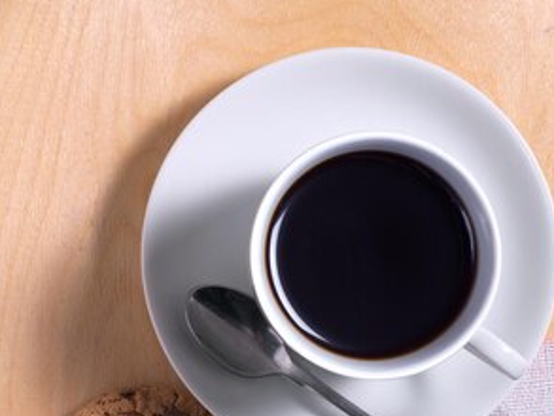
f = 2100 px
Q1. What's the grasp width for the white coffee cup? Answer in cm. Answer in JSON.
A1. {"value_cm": 7.9}

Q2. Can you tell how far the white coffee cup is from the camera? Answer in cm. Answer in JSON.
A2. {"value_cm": 68.5}

